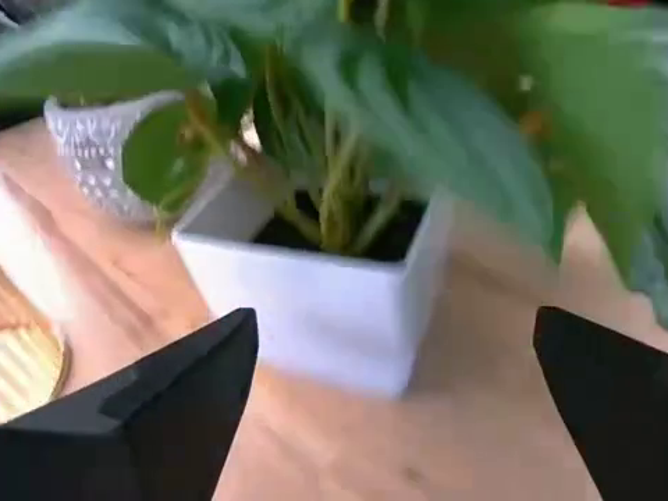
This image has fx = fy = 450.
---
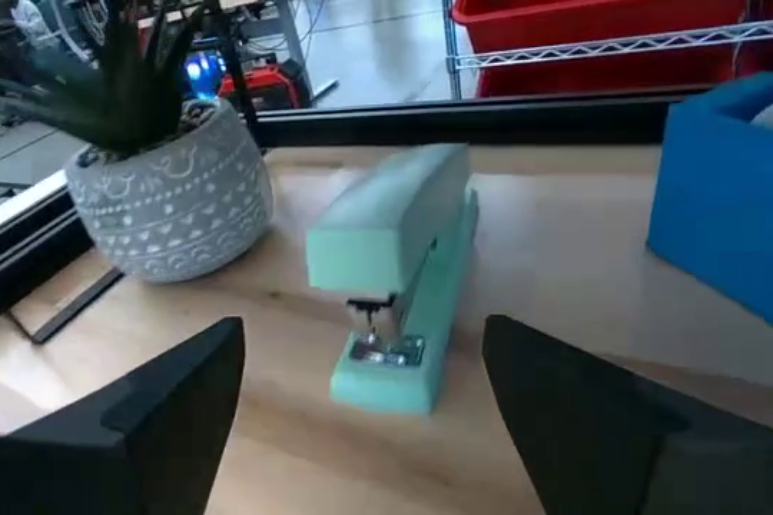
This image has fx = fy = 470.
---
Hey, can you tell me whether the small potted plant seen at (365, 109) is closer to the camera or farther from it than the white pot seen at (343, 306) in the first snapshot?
closer

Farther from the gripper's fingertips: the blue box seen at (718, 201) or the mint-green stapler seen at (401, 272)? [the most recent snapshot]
the blue box

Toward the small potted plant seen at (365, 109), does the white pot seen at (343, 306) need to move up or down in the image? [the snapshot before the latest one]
up

